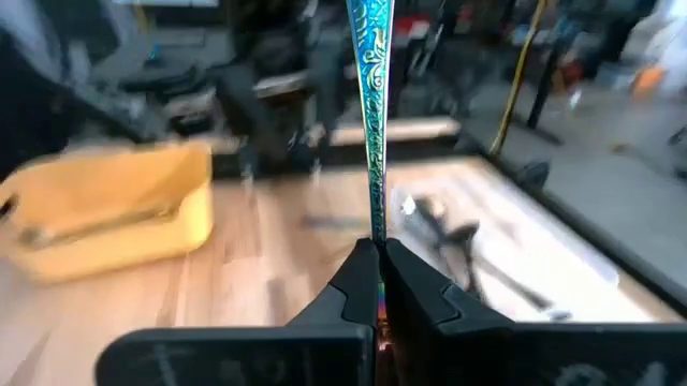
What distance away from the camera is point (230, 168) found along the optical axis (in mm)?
545

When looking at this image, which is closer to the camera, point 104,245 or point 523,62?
point 104,245

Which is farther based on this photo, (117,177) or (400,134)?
(400,134)

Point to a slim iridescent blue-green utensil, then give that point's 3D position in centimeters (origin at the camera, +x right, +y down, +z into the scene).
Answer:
[371, 118], at (0.6, -2.0, 9.2)

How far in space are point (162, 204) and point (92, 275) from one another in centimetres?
11.4

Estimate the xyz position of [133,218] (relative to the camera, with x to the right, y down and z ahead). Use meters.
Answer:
(-0.271, 0.032, 0.432)

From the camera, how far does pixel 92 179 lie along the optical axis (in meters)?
0.422

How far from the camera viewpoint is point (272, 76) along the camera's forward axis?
26.9 cm

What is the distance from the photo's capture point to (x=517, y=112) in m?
3.427

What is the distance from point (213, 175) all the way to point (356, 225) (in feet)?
0.804

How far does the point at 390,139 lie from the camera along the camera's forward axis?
0.673 m

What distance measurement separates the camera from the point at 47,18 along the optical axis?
1.607m

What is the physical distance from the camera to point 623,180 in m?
2.430

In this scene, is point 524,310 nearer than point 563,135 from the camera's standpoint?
Yes

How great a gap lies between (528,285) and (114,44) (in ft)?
6.743

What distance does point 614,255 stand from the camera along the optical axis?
0.421 m

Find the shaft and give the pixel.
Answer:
[377, 232]

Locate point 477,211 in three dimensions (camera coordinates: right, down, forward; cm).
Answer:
(18.3, 2.8, 50.1)

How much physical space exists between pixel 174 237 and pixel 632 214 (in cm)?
254.3
